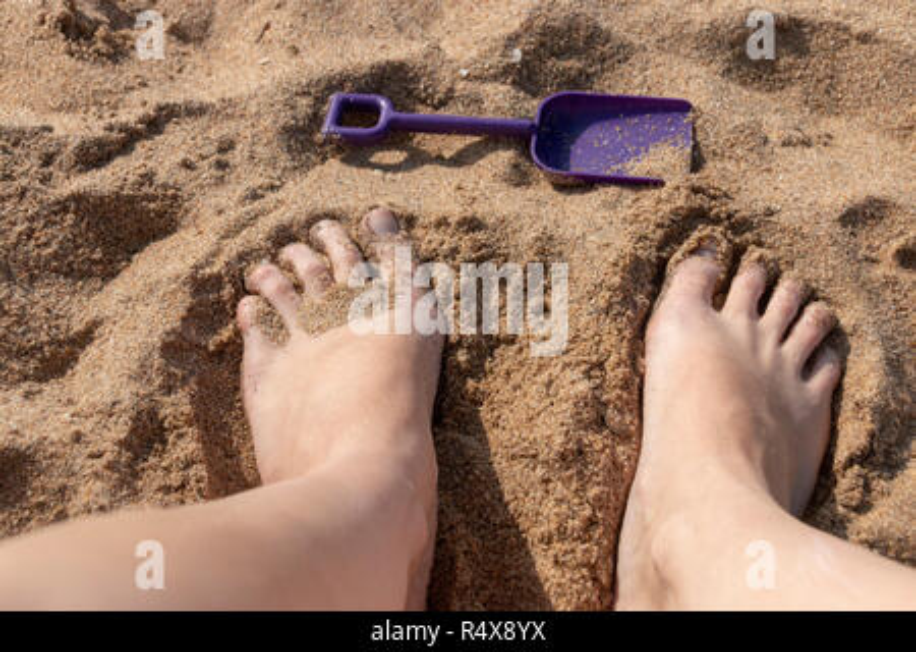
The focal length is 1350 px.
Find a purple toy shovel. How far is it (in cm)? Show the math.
Location: (550, 133)
Opposite edges: (326, 121), (689, 137)
Size in the image = √((689 − 326)² + (137 − 121)²) = 363 px
True size ≈ 19.0 cm
Distance from the camera = focal length × true size / size in the image = 1350 × 19.0 / 363 = 70.7 cm
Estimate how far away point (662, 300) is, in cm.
66.5
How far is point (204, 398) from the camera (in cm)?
63.9
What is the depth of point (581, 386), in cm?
62.7
